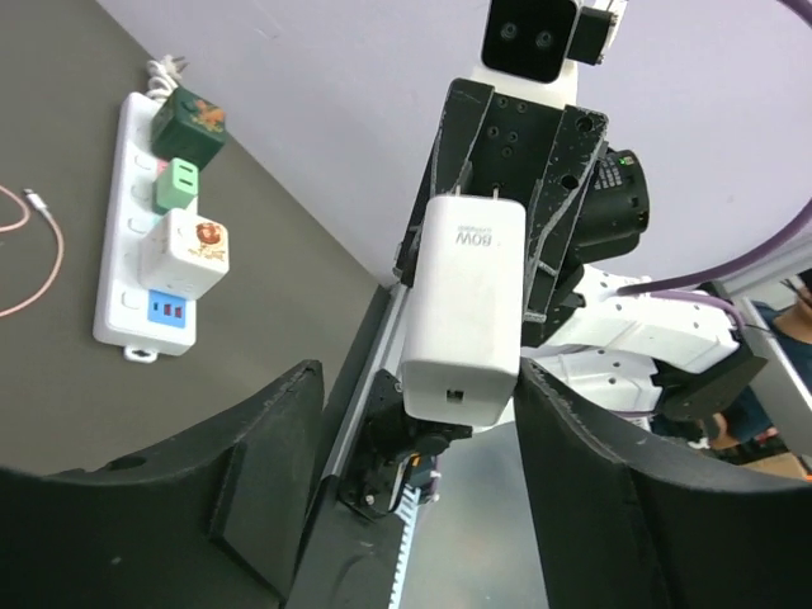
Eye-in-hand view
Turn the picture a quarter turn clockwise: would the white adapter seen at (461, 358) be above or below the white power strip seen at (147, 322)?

Below.

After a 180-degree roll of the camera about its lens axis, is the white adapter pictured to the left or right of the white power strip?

Left.

